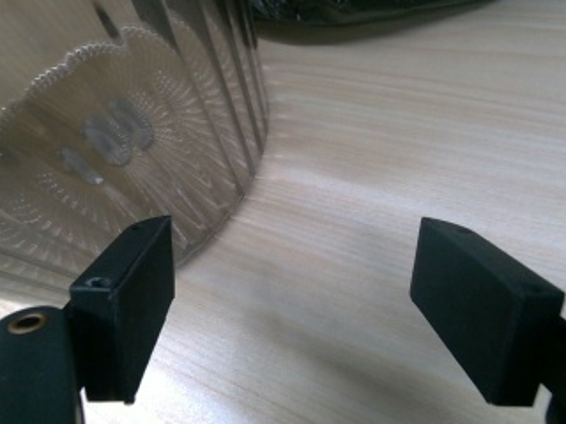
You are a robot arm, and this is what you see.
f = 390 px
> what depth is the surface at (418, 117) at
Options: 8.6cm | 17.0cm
17.0cm
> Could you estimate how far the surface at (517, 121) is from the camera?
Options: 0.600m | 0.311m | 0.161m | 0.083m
0.161m
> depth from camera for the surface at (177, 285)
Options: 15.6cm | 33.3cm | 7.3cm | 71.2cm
15.6cm
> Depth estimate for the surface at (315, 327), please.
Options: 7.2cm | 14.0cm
14.0cm
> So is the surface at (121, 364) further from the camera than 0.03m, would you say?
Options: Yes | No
Yes
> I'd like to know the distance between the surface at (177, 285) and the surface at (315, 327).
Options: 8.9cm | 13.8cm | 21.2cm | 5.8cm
5.8cm
